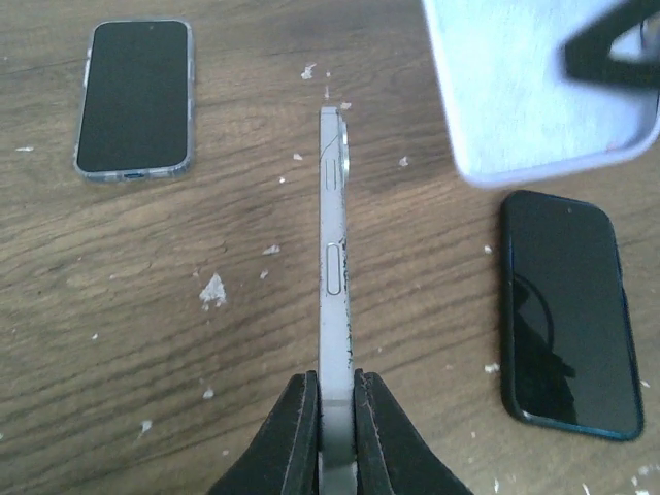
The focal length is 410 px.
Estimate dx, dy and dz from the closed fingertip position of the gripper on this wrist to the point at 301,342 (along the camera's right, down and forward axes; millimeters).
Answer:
(-19, 17, 134)

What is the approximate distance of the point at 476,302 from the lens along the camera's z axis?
250 mm

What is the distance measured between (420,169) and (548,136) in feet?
0.422

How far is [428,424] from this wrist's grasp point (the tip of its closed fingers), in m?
0.143

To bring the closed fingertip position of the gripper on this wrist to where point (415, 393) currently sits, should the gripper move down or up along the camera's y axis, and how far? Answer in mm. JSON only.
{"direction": "down", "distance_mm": 44}

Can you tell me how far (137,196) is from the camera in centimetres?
26.1

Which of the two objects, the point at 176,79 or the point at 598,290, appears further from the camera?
the point at 176,79

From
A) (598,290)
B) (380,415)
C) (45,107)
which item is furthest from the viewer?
(45,107)

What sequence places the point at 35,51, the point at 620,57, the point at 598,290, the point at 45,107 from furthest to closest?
1. the point at 35,51
2. the point at 45,107
3. the point at 598,290
4. the point at 620,57

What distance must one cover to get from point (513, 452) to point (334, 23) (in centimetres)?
35.6

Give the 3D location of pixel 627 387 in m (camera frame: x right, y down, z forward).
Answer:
(0.165, 0.076, 0.224)

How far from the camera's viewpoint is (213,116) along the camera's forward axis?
29.7 centimetres

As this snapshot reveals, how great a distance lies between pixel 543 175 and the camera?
0.171 metres

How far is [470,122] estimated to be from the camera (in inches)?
7.00

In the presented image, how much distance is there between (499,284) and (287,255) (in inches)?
5.36

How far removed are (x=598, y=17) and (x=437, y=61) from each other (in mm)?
59

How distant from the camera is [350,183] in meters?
0.281

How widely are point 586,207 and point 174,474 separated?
298 millimetres

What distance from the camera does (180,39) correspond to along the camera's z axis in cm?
31.3

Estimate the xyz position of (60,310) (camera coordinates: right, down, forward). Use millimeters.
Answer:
(-153, 33, 224)

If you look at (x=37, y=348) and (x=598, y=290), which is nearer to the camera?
(x=37, y=348)

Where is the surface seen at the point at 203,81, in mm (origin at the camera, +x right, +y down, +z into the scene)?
(-101, -131, 311)

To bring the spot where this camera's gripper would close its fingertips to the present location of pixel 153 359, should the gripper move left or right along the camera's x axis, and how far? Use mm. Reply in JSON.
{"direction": "left", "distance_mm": 98}

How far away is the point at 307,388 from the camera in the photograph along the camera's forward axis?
0.083 m

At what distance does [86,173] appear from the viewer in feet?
0.832

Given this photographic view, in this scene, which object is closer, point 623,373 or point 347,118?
point 623,373

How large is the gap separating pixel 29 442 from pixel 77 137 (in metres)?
0.185
